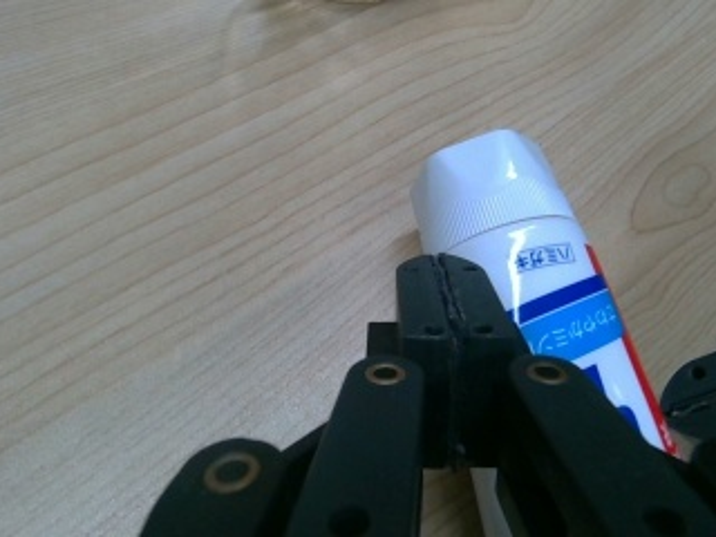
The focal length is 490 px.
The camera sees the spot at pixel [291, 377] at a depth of 0.124 meters.
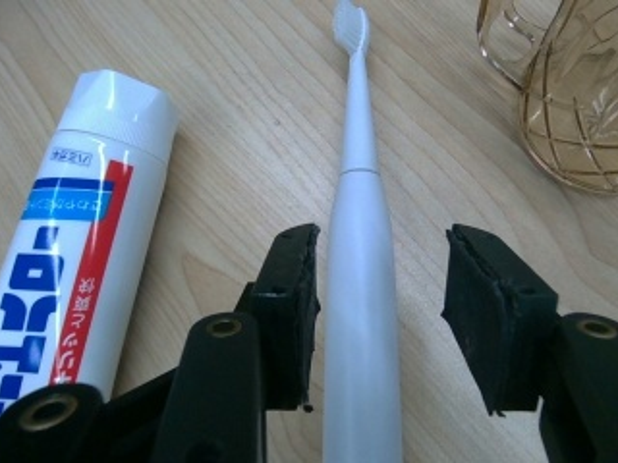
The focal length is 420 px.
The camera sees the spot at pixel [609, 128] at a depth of 0.127 meters.
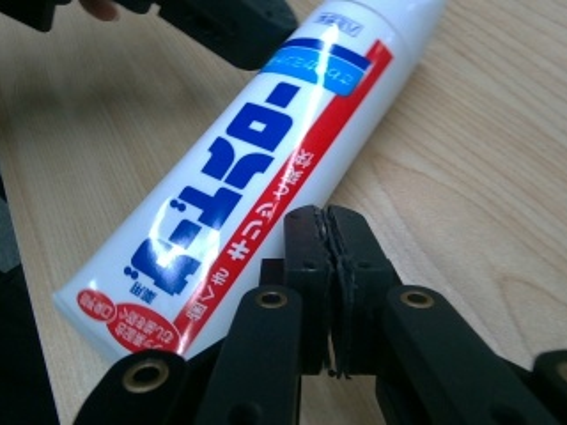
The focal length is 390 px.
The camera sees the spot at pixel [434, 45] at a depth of 0.153 meters.
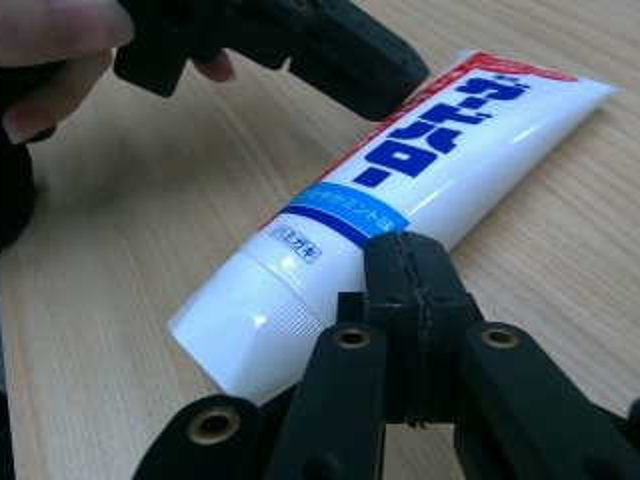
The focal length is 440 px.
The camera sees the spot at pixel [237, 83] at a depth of 0.217 meters.
